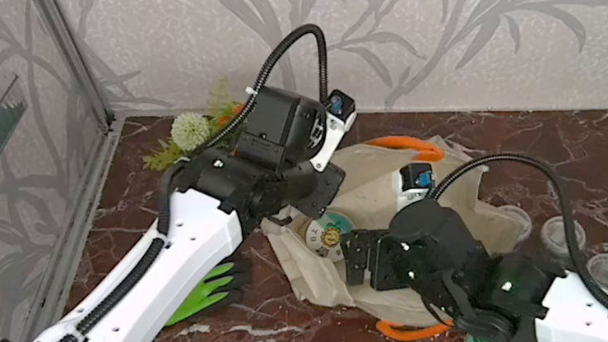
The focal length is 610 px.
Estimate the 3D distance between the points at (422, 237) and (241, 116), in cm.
22.0
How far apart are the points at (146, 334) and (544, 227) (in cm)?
69.4
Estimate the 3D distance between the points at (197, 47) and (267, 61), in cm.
58.8
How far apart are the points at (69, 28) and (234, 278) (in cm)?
54.5
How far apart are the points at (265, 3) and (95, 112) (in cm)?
43.6
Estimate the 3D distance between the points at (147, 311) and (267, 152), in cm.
19.5
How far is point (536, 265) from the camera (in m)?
0.574
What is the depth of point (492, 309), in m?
0.549
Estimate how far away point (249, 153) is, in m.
0.609
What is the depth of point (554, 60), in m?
1.186
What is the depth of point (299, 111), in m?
0.615
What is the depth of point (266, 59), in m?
0.616
